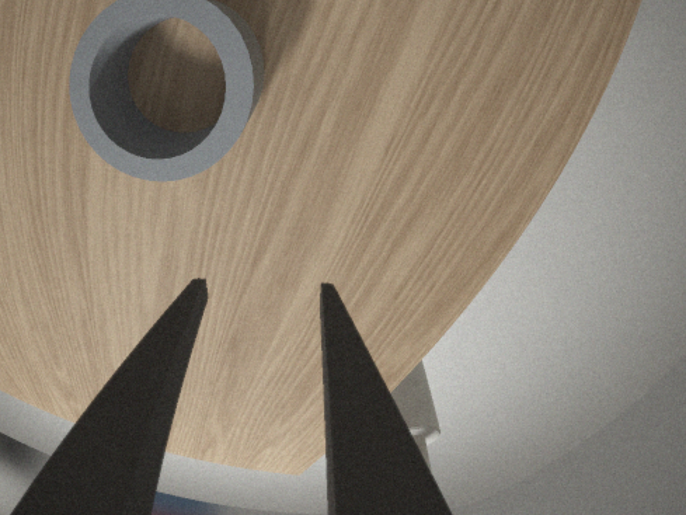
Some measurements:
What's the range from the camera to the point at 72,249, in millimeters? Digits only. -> 238
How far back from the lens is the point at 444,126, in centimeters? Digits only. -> 21.3
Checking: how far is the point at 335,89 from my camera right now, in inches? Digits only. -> 7.6
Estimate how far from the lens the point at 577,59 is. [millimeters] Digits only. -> 185
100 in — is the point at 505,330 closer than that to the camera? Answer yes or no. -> yes
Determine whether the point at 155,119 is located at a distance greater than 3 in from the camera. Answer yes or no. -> yes
